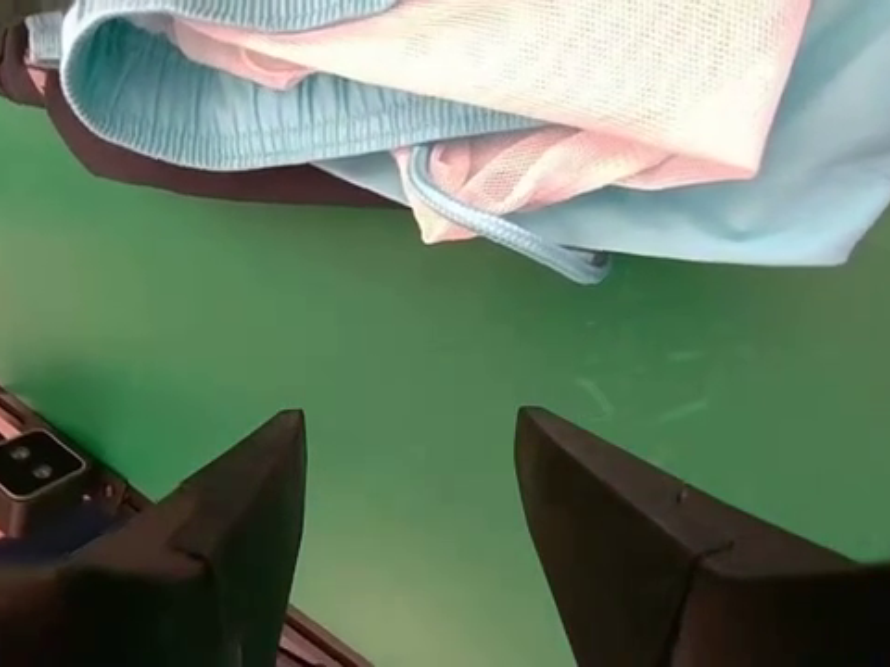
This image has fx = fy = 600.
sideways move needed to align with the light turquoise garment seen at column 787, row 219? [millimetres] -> About 90 millimetres to the right.
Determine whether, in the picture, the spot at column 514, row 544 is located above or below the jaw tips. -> In the picture, the spot at column 514, row 544 is below the jaw tips.
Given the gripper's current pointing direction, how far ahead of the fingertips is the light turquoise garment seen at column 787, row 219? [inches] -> Around 1.9 inches forward.
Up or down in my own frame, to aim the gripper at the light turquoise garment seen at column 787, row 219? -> Move the gripper up.
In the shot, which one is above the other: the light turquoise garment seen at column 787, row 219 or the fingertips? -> The light turquoise garment seen at column 787, row 219 appears above the fingertips in the shot.
